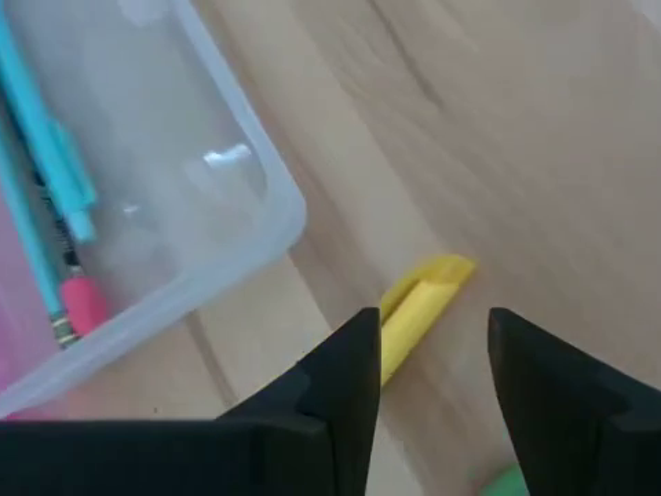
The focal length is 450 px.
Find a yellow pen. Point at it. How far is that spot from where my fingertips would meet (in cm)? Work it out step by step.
Where the fingertips would meet: pixel (437, 329), depth ≈ 11.0 cm
Yellow pen: pixel (419, 310), depth ≈ 13.6 cm
Ahead = object depth - fingertip depth = 13.6 - 11.0 = 2.6 cm
Right of the fingertips ≈ -0.3 cm
Down from the fingertips ≈ -0.1 cm
Distance = √(ahead² + right² + down²) = √(2.6² + (-0.3)² + (-0.1)²) = 2.6 cm
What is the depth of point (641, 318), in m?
0.132
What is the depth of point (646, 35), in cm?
14.1
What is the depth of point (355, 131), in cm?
15.6
